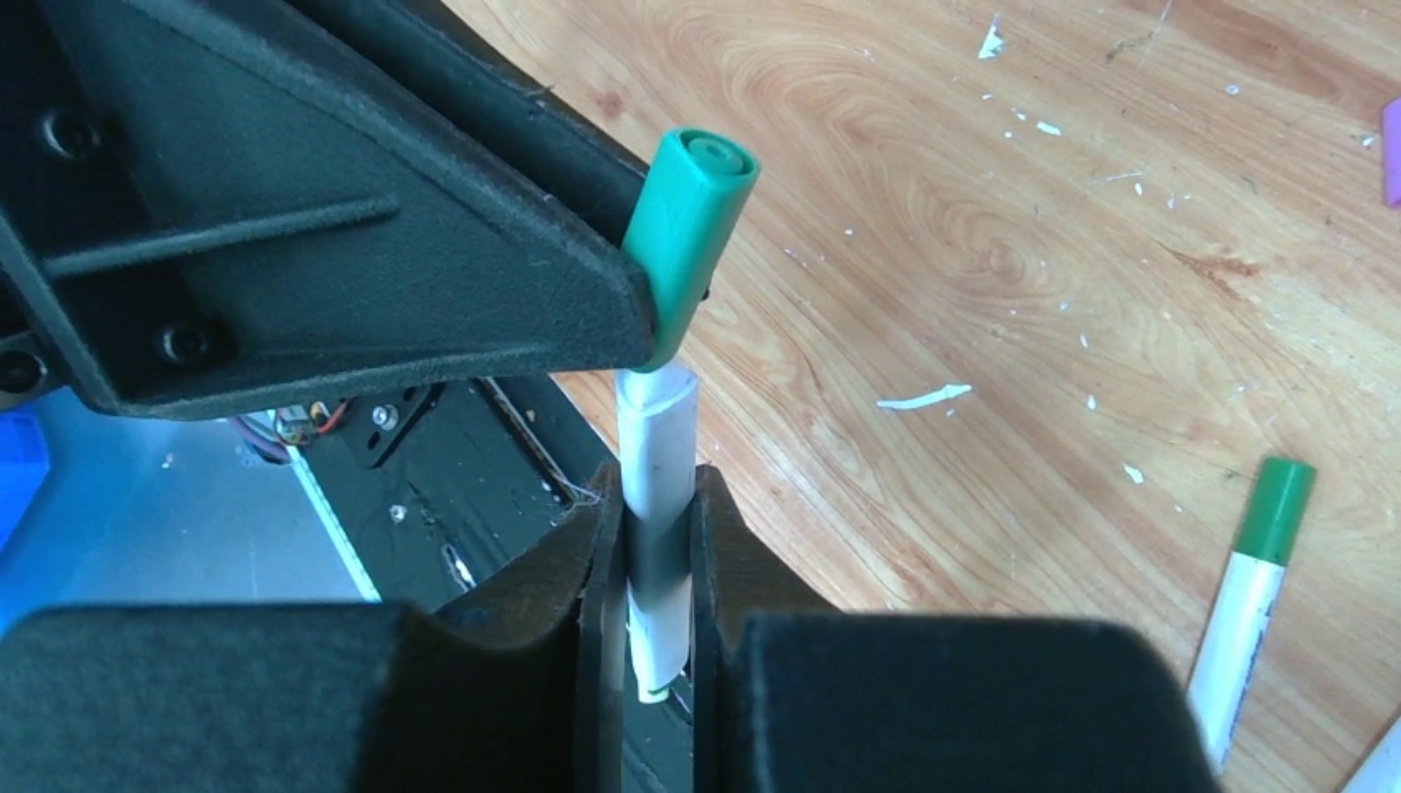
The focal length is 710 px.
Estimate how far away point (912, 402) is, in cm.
26.4
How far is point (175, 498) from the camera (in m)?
0.47
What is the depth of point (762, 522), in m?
0.28
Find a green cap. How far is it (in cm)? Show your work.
Pixel: (1286, 474)
Opposite edges: (1260, 559), (1292, 460)
Apparent size = √((1292 - 1260)² + (559 - 460)²) = 104 px
True size ≈ 3.0 cm
Depth = focal length · true size / apparent size = 710 · 3.0 / 104 = 20.5 cm
